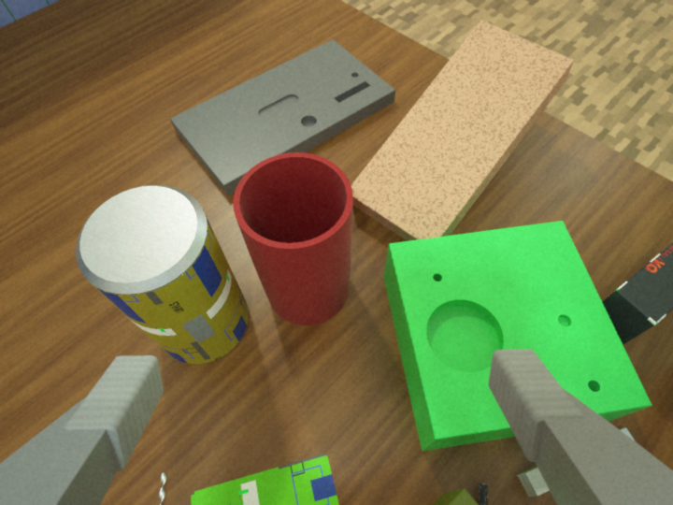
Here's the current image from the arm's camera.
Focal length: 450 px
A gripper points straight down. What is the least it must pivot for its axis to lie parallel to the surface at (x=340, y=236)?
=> 0°
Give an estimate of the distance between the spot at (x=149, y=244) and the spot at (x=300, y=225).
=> 12 centimetres
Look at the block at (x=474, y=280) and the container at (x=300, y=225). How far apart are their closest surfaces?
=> 3 centimetres
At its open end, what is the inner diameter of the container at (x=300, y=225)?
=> 6 centimetres
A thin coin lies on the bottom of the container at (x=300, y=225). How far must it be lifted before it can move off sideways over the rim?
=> 11 centimetres
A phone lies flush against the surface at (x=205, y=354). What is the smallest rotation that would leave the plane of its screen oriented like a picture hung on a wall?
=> 0°
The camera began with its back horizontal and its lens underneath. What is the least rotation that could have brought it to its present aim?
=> 30°
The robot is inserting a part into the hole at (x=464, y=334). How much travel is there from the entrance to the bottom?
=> 1 centimetre
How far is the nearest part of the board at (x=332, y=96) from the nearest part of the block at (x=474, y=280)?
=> 14 centimetres
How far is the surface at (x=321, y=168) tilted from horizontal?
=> 90°
